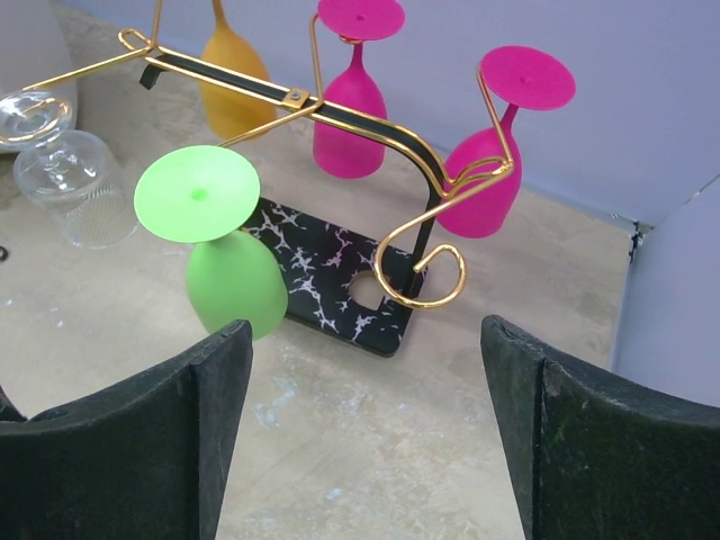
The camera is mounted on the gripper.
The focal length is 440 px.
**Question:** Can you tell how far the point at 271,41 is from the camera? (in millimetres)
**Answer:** 679 mm

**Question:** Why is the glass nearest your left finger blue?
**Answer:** It isn't blue; the glass nearest your left finger is light green.

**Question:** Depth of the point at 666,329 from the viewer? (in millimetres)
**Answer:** 527 mm

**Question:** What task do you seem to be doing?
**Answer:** Handling wine glasses on a rack

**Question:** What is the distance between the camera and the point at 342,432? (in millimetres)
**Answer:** 489 mm

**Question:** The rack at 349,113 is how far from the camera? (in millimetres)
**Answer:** 325 mm

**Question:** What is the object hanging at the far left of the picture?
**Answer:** It is a clear, see-through wine glass hanging upside down.

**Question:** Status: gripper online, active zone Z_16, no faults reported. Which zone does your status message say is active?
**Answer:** The status message says the active zone is Z_16.

